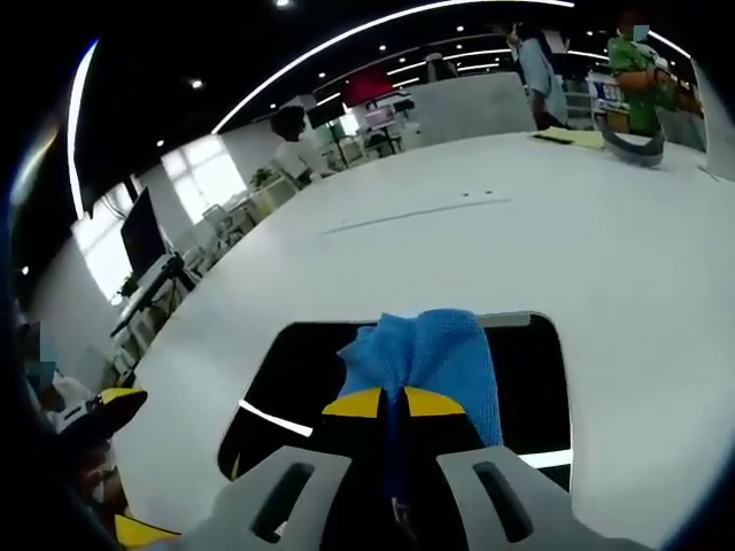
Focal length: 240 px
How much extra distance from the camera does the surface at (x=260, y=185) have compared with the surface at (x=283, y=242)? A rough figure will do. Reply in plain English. Around 296 centimeters deeper.
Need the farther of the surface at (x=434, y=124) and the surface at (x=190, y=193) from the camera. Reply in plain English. I think the surface at (x=190, y=193).
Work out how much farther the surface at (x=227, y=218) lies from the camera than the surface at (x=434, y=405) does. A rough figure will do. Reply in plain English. Estimated 304 centimeters.
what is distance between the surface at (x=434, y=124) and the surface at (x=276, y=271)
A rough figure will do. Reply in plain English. The distance is about 78 centimeters.
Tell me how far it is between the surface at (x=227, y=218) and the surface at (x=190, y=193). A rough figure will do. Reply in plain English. About 138 centimeters.
